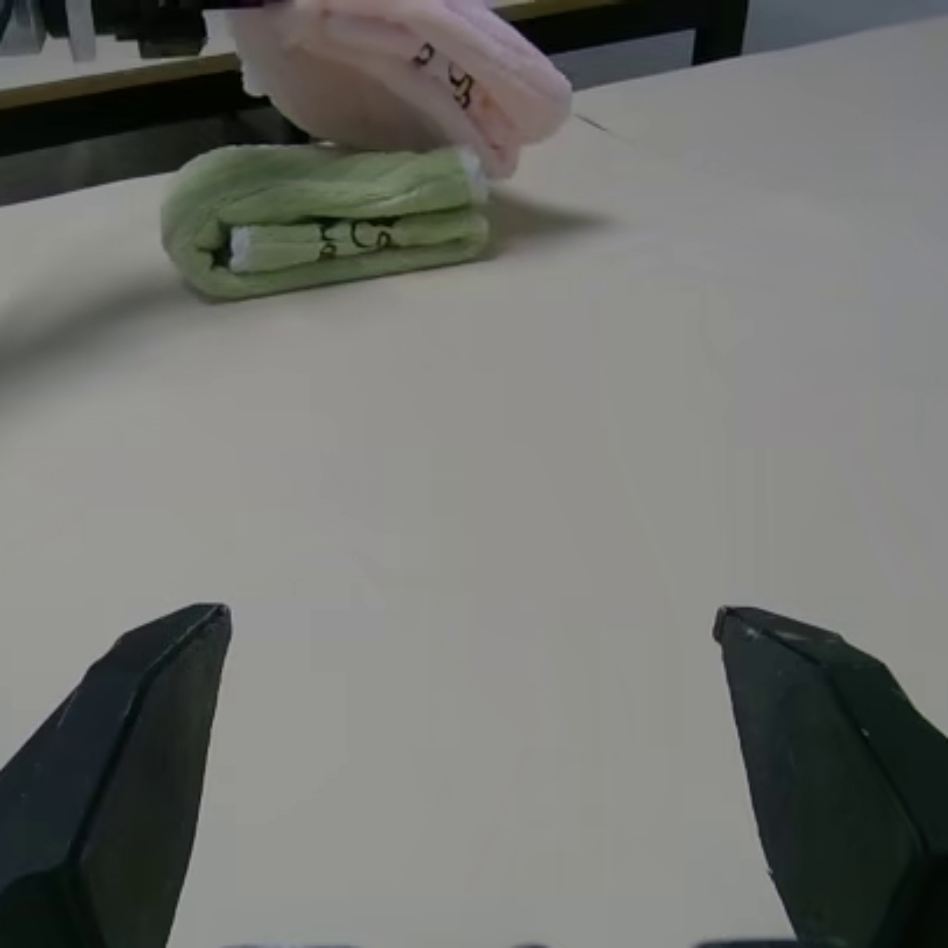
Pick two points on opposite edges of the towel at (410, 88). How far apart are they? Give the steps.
True size ~ 17.0 cm
Endpoints: (248, 88), (570, 88)
Size in the image = 570 - 248 = 322 px
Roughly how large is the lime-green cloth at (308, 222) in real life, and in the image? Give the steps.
True size ~ 17.6 cm
Endpoints: (162, 222), (486, 222)
Size in the image = 486 - 162 = 324 px
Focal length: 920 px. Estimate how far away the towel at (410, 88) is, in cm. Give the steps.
Distance from the camera = focal length * true size / size in the image = 920 * 17.0 / 322 = 48.6 cm
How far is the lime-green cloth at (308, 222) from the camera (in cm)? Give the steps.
Distance from the camera = focal length * true size / size in the image = 920 * 17.6 / 324 = 50.0 cm
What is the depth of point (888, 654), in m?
0.259
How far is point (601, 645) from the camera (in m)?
0.267
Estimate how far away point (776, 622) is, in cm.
11.4
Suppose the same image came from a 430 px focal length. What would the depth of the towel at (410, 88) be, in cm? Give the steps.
Distance from the camera = focal length * true size / size in the image = 430 * 17.0 / 322 = 22.7 cm
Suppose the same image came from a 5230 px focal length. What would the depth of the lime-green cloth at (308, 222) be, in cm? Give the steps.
Distance from the camera = focal length * true size / size in the image = 5230 * 17.6 / 324 = 284.1 cm
